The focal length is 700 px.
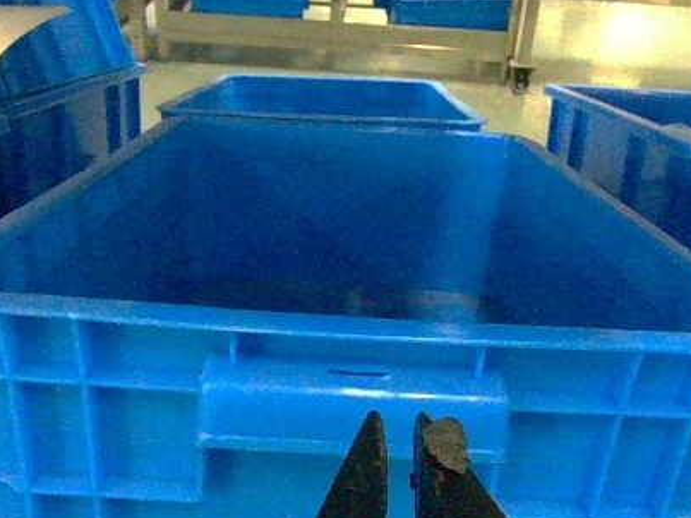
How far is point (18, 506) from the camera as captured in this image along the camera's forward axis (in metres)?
0.260

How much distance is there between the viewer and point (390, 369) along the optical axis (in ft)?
0.764

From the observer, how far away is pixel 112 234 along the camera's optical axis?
422mm

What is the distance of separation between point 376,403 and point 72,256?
0.209m

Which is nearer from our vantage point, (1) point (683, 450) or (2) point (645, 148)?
(1) point (683, 450)

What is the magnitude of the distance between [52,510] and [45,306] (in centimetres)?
8.9

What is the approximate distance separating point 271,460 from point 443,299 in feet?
1.355

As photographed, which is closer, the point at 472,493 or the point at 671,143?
the point at 472,493

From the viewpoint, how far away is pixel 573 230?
45.1cm

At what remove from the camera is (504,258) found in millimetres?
604

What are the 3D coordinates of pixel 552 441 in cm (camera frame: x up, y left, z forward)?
(-6.6, -7.5, 24.7)

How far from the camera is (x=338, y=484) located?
3.26 inches

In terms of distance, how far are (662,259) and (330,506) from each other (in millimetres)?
301

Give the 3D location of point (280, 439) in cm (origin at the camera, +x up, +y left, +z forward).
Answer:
(-6.0, 2.1, 22.6)

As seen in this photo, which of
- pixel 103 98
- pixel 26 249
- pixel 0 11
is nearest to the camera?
pixel 26 249

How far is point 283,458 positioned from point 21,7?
52.1 cm

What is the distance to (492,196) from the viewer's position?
2.067 feet

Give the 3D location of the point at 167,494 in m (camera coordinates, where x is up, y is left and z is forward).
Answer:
(-0.087, 0.065, 0.251)

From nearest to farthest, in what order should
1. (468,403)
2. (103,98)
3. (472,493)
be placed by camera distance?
(472,493) → (468,403) → (103,98)

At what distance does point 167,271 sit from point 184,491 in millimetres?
341

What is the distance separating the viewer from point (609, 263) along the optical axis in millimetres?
395

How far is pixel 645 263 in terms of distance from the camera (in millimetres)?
353

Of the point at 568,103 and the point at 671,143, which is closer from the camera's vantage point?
the point at 671,143
